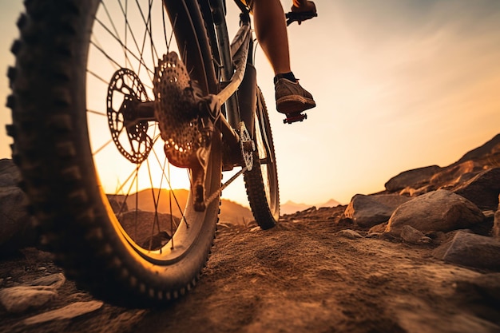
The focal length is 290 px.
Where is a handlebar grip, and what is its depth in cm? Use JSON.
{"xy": [299, 17], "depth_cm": 134.8}
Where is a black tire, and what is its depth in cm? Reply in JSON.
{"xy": [263, 172], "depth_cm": 136.4}
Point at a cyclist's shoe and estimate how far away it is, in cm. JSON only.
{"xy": [292, 97], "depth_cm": 114.3}
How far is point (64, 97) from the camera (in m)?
0.456
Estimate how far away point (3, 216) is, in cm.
117.3
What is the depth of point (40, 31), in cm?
46.0
